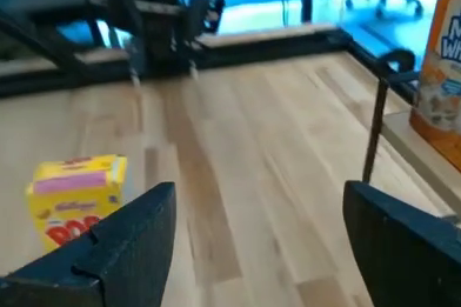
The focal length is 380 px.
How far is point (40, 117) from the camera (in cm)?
62.4
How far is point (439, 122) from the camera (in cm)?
25.3
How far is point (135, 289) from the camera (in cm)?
7.4
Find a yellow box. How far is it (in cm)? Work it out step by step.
Pixel: (78, 199)
Opposite edges: (30, 213), (125, 171)
Size in pixels = sqrt((125 - 30)**2 + (213 - 171)**2) = 104 px
Actual size ~ 8.0 cm
Distance from the camera = focal length * actual size / size in pixels = 380 * 8.0 / 104 = 29.2 cm
